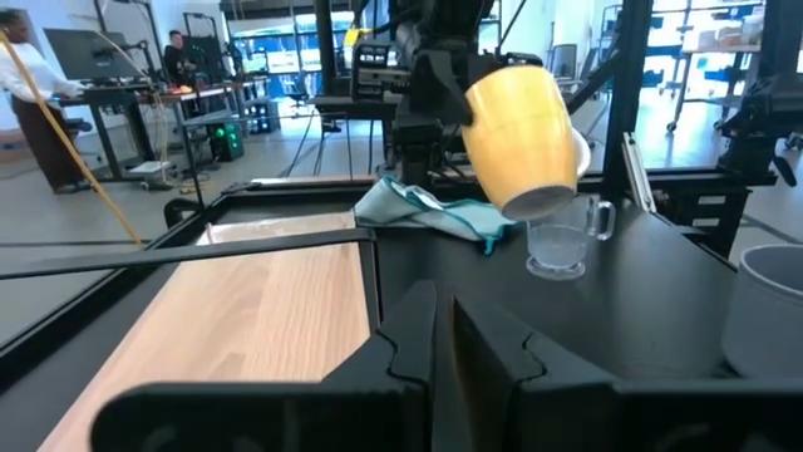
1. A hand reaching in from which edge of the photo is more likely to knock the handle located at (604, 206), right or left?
right
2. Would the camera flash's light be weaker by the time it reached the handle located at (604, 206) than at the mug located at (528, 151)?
yes
